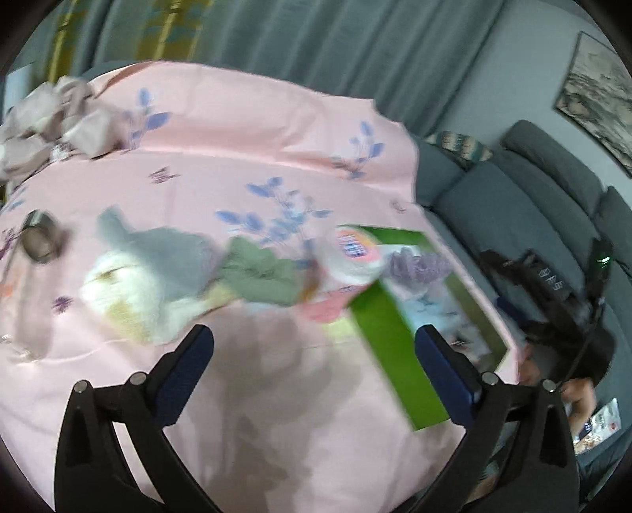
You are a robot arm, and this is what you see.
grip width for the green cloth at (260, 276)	6 cm
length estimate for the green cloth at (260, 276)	9 cm
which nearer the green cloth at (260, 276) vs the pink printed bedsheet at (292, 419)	the pink printed bedsheet
